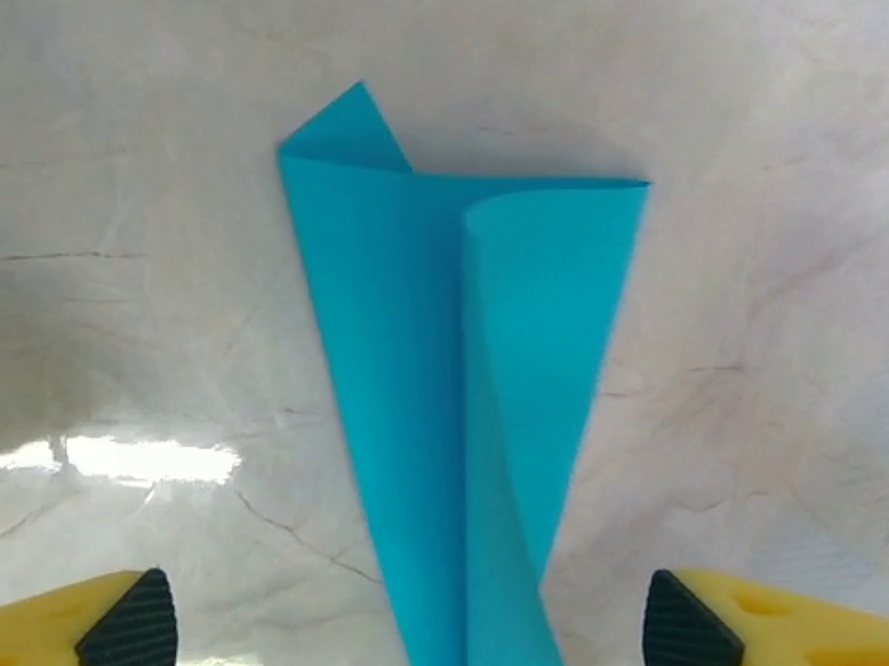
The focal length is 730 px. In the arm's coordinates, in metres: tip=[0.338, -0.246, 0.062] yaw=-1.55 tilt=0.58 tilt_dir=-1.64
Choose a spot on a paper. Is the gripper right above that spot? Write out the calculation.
Paper: at (448, 386)
Where the gripper would land: (267, 437)
Offset right in the picture: about 0.035 m
Offset up in the picture: about -0.001 m
Picture right, in the arm's axes = (cos(yaw), sin(yaw)) = (cos(-1.55), sin(-1.55)) = (0.021, -1.000)
Picture up, in the arm's axes = (-sin(yaw), cos(yaw)) = (1.000, 0.021)
Move = offset right * picture right + offset up * picture up = 0.035 * (0.021, -1.000) + (-0.001) * (1.000, 0.021) = (0.000, -0.035) m
Target = tip + move = (0.338, -0.246) + (0.000, -0.035) = (0.338, -0.281) m
Distance to move = sqrt(0.000^2 + (-0.035)^2) = 0.035 m
Lined up (within 0.02 m)? 0.035 >= 0.02, so no
